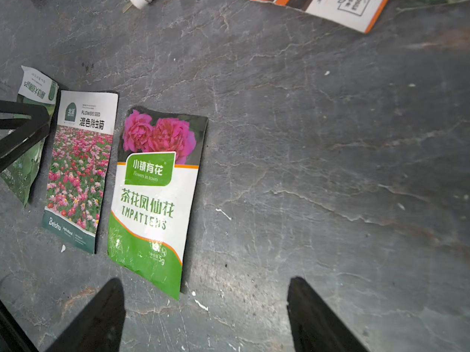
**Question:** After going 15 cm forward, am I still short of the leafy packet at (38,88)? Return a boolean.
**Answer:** True

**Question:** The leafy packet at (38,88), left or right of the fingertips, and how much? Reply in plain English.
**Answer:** Close to 25.0 cm left.

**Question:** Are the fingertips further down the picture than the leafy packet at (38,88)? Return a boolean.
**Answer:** True.

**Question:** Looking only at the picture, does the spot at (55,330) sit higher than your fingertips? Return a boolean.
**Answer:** False.

